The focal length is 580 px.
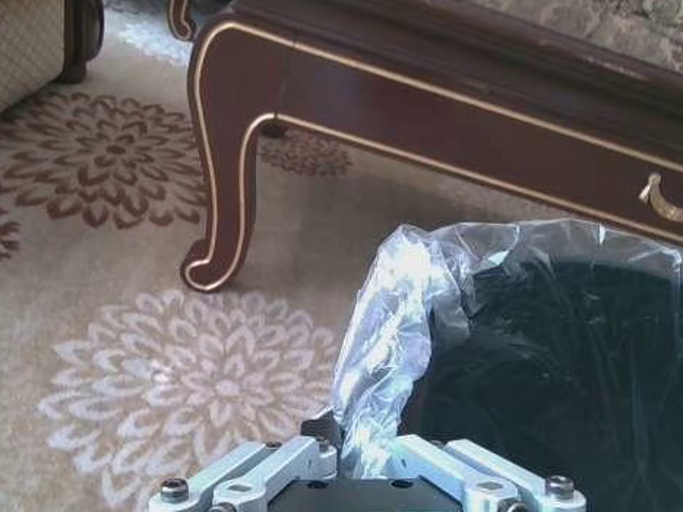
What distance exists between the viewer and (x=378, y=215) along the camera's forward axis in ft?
4.23

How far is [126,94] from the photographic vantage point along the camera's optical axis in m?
1.42

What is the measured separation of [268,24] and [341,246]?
0.52 metres

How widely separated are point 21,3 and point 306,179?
0.64 meters

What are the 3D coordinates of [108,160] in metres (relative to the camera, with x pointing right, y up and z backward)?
(-0.465, 0.190, -1.145)

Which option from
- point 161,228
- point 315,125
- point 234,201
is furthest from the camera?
point 161,228

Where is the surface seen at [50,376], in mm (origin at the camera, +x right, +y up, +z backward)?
(-357, -148, -680)

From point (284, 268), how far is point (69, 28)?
756mm

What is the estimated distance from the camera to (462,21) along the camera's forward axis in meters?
0.65

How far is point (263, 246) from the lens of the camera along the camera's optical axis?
3.459 ft

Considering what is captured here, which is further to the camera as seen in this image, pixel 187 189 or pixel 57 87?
pixel 57 87

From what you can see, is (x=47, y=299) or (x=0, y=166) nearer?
(x=47, y=299)

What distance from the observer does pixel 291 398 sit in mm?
772

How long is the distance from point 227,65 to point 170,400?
0.42m

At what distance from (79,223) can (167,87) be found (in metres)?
0.71

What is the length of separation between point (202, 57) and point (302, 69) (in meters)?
0.12

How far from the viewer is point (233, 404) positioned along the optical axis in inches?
28.84

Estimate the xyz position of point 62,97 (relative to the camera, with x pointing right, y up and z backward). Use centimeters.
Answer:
(-63.4, 35.9, -130.3)

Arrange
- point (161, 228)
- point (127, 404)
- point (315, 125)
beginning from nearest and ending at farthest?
point (127, 404) → point (315, 125) → point (161, 228)

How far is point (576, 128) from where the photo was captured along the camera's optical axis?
2.422ft

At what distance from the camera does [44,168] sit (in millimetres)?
1052

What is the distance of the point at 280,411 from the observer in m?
0.75

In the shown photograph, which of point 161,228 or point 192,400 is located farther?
point 161,228
